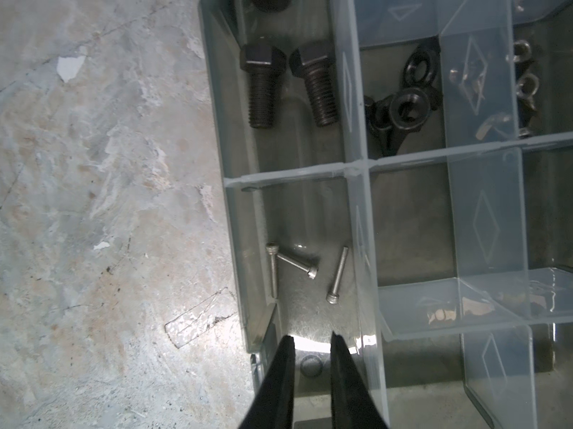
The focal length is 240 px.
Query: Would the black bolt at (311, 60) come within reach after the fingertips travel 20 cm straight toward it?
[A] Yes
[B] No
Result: [A] Yes
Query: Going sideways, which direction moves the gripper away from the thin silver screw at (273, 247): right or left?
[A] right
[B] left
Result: [A] right
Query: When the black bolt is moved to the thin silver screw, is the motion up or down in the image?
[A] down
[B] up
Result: [A] down
